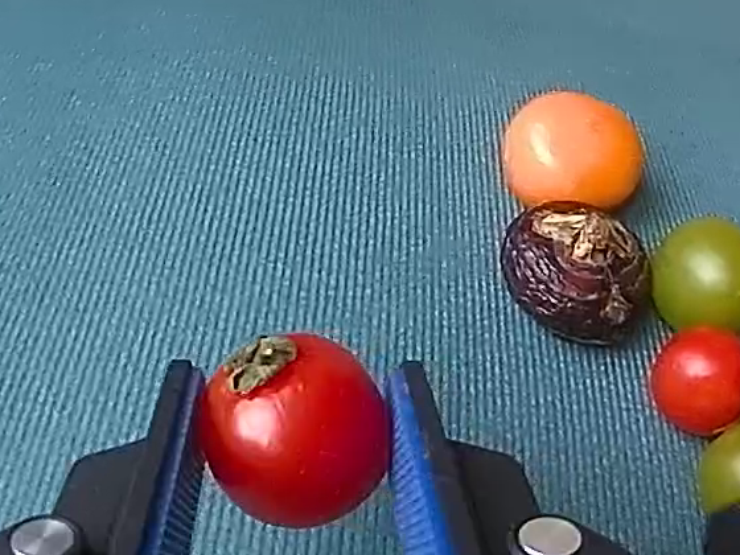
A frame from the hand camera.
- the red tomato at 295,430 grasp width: 1.1 inches
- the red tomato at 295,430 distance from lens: 4.2 inches
